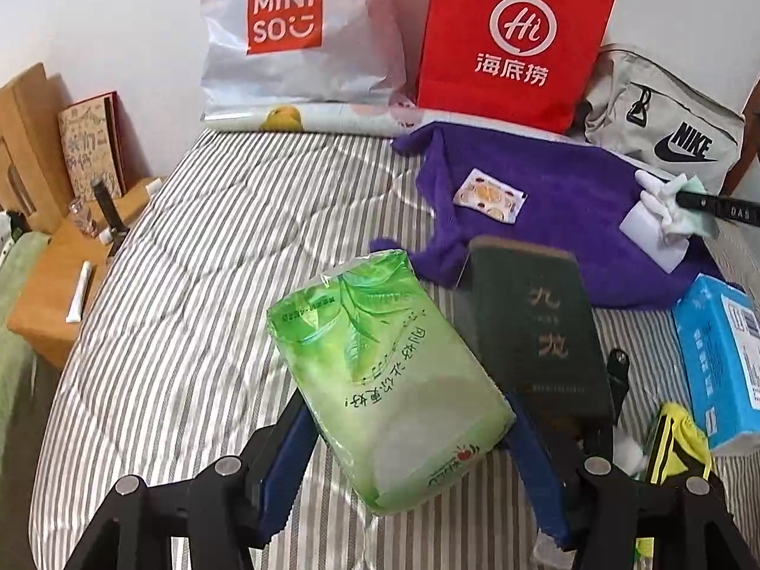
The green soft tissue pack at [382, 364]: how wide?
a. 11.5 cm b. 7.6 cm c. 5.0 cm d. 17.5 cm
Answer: c
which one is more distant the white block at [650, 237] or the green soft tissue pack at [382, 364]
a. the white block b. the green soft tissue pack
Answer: a
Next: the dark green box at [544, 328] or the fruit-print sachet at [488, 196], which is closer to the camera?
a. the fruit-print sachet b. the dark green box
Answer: b
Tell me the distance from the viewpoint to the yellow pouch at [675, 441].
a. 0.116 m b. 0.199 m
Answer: b
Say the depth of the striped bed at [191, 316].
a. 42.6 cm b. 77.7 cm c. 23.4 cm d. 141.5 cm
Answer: c
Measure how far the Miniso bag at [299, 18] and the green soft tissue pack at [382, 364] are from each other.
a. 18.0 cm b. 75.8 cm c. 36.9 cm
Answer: c
